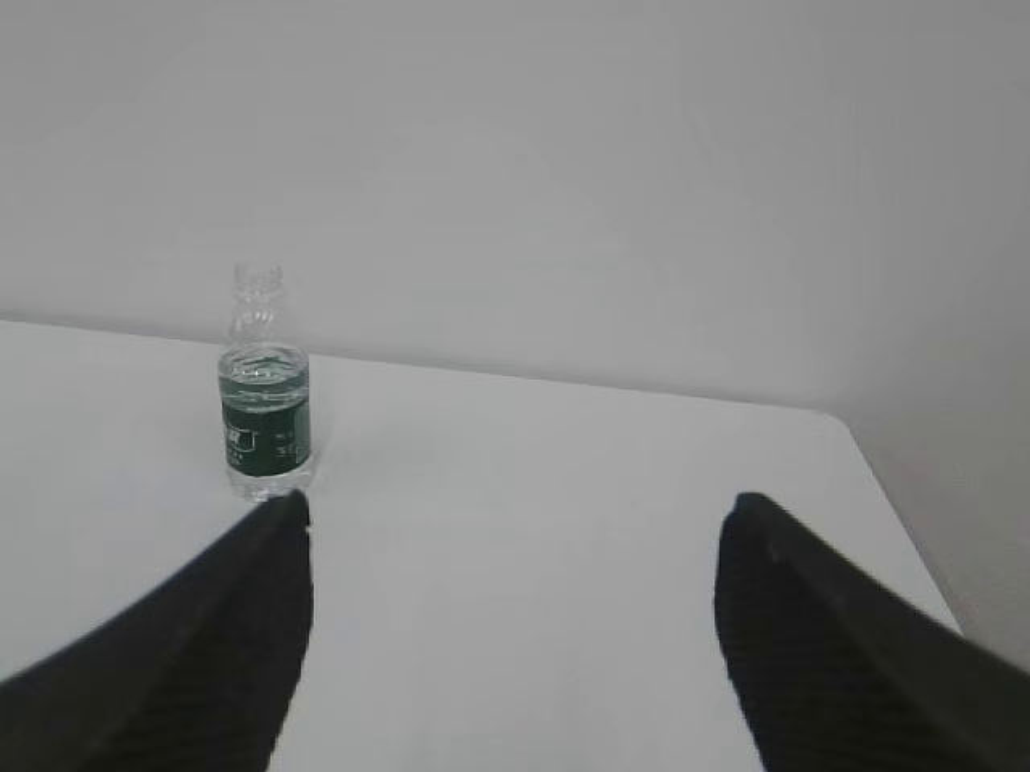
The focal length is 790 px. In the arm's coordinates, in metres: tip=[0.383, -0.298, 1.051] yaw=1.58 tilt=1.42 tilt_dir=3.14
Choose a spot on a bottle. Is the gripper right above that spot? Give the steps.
Bottle: at (263, 362)
Where the gripper would land: below the picture
Offset right in the picture ≈ -0.135 m
Offset up in the picture ≈ 0.357 m
Picture right, in the arm's axes = (cos(yaw), sin(yaw)) = (cos(1.58), sin(1.58)) = (-0.009, 1.000)
Picture up, in the arm's axes = (-sin(yaw), cos(yaw)) = (-1.000, -0.009)
Move = offset right × picture right + offset up × picture up = -0.135 × (-0.009, 1.000) + 0.357 × (-1.000, -0.009) = (-0.356, -0.138) m
Goal = tip + move = (0.383, -0.298) + (-0.356, -0.138) = (0.027, -0.436) m
Length of the move = √((-0.356)² + (-0.138)²) = 0.382 m
Lined up (within 0.02 m)? 0.382 ≥ 0.02, so no
